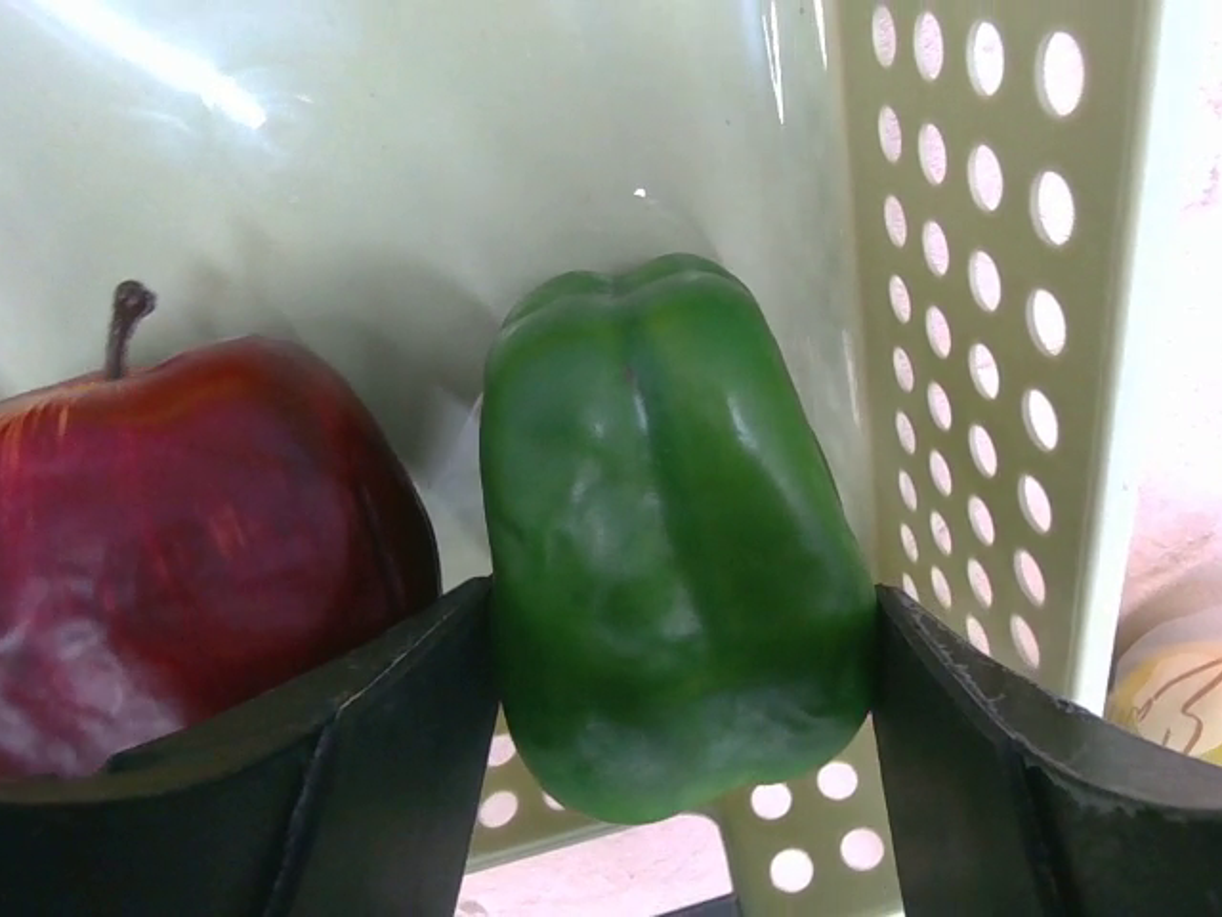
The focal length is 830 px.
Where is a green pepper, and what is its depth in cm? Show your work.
Pixel: (680, 574)
Endpoints: (494, 568), (841, 505)
Apparent size = √((841 − 494)² + (568 − 505)²) = 353 px
Physical size ≈ 5.4 cm
Distance from the camera = focal length × physical size ÷ apparent size = 830 × 5.4 ÷ 353 = 12.7 cm
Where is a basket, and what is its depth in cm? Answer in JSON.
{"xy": [377, 157], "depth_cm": 14.2}
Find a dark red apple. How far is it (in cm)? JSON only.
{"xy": [168, 526], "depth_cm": 11.1}
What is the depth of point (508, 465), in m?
0.12
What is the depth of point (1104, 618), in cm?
12.3
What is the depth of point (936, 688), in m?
0.10
